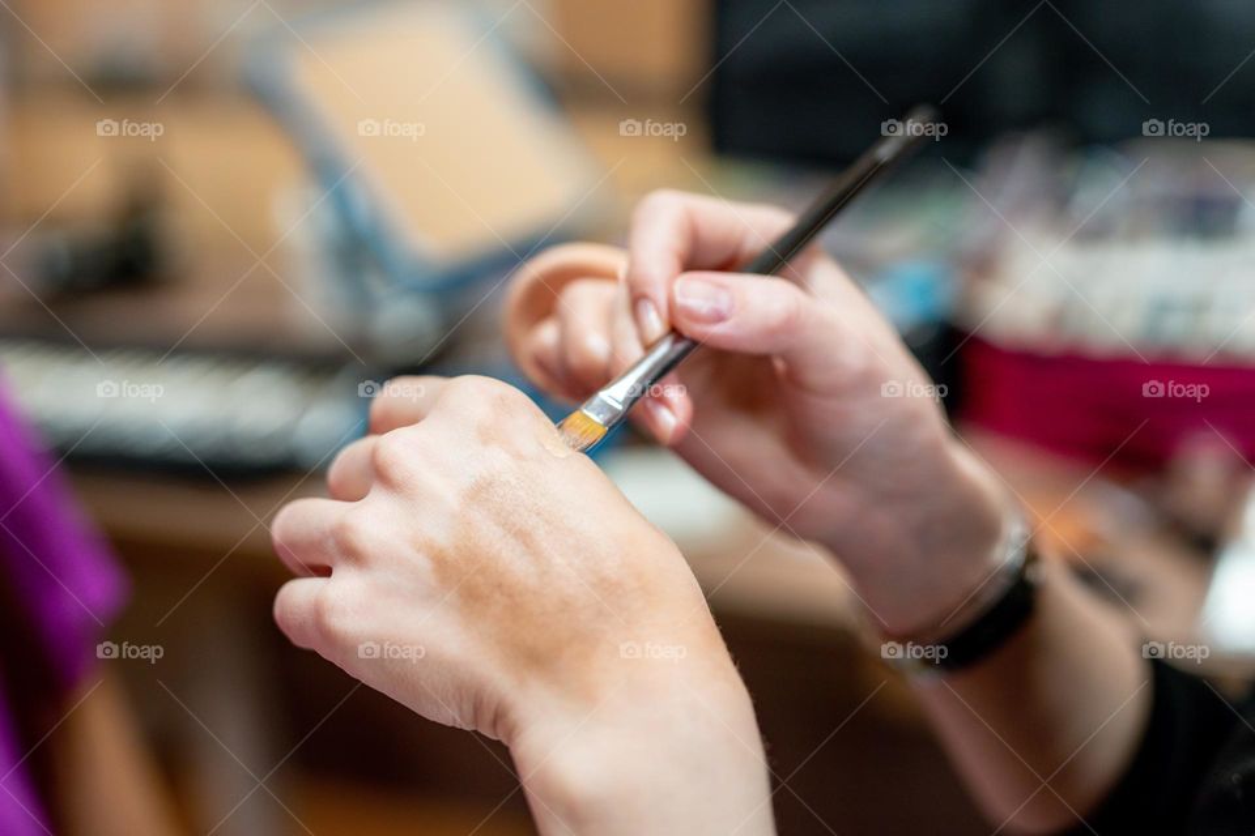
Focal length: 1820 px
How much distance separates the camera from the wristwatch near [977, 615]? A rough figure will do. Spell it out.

fifty-seven centimetres

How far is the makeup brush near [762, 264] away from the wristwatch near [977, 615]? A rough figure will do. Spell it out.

thirteen centimetres

